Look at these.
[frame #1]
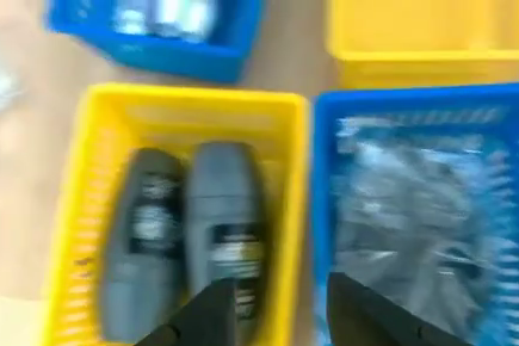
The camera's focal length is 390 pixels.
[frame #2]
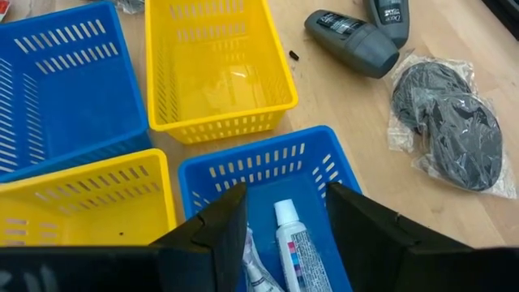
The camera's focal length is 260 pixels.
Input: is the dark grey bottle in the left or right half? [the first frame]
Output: left
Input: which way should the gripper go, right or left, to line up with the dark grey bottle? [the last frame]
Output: right
